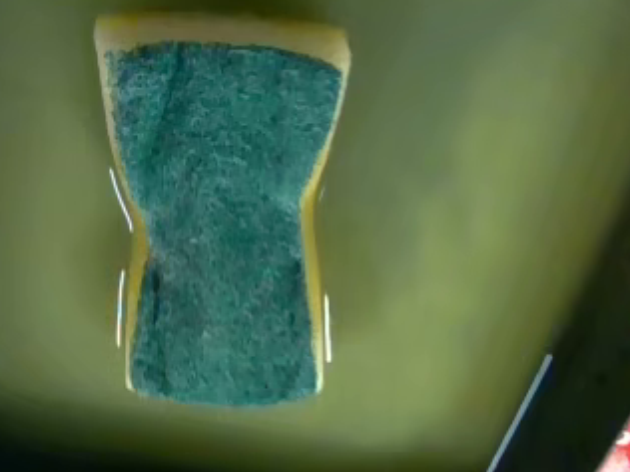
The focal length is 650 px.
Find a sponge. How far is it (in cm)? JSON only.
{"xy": [224, 84], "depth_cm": 13.6}
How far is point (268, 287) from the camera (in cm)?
15.7
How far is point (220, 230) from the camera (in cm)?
15.1
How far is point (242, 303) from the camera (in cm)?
15.8
